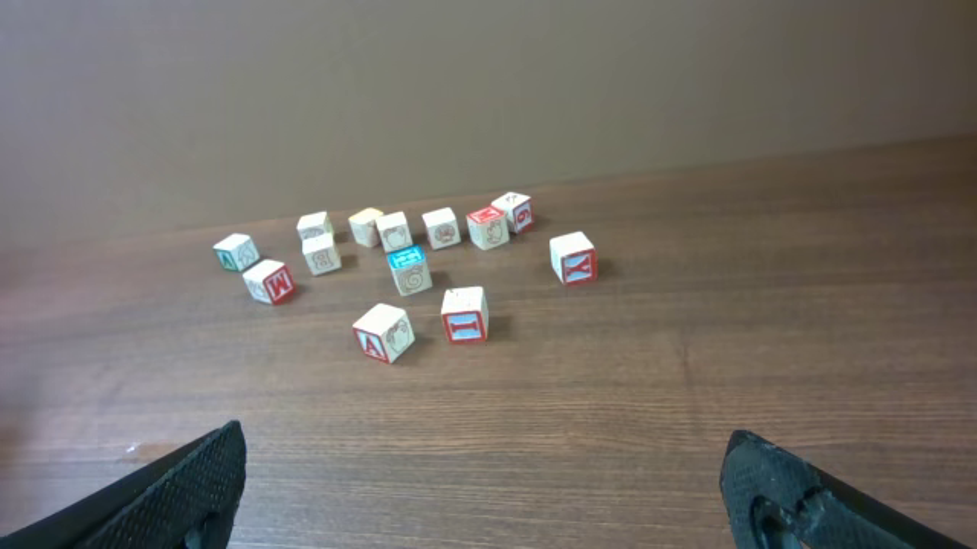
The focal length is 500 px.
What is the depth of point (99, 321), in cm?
50.5
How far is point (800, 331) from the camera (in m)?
0.32
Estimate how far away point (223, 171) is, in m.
0.63
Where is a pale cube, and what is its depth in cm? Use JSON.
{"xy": [235, 250], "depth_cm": 53.2}
